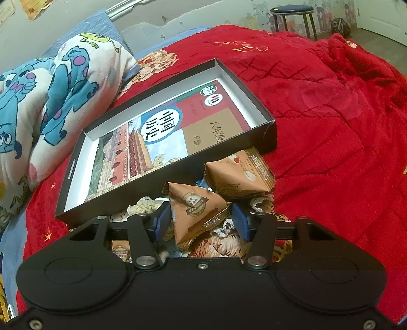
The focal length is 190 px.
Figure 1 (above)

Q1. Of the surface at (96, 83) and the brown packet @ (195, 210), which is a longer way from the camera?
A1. Looks like the surface at (96, 83).

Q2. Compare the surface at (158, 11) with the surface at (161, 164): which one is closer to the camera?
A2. Closer: the surface at (161, 164)

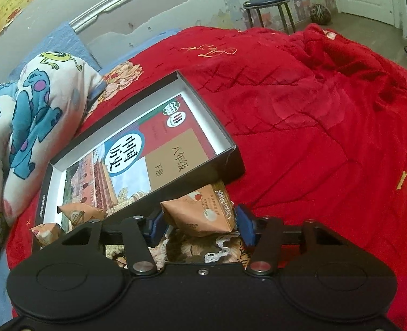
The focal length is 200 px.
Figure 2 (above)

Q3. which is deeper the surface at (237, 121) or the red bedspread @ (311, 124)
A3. It's the surface at (237, 121).

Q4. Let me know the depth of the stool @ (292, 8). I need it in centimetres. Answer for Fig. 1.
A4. Depth: 78.4 centimeters.

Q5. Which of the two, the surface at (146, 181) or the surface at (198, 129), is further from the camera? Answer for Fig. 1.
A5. My answer is the surface at (198, 129).

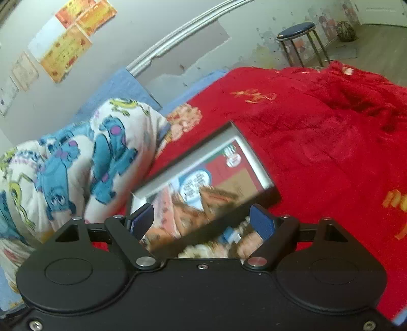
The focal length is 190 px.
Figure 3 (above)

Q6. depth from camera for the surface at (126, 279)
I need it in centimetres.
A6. Approximately 4.5 centimeters.

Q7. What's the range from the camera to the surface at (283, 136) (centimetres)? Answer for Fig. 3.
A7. 31.9 centimeters from the camera.

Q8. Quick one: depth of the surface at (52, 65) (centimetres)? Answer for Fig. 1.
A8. Maybe 42.5 centimeters.

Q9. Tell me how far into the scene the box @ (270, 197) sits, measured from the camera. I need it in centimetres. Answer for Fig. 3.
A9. Around 24.0 centimeters.

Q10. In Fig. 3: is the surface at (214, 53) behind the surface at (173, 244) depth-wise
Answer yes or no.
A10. Yes.

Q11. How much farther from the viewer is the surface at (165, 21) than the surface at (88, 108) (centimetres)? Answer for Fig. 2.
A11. Approximately 46.5 centimeters.

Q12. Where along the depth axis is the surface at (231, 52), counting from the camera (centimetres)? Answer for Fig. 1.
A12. 38.6 centimeters, roughly.

